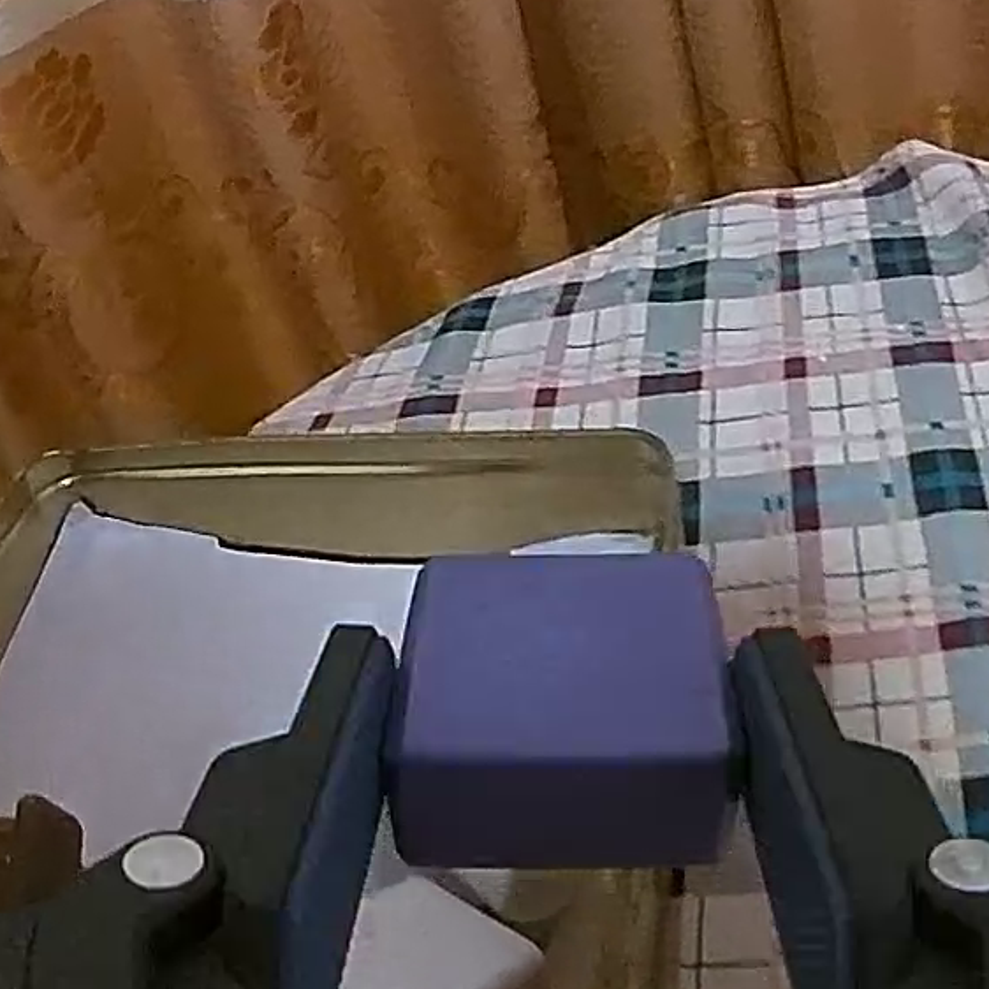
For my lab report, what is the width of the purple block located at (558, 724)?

3.5 centimeters

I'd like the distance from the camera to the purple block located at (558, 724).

11.0 centimeters

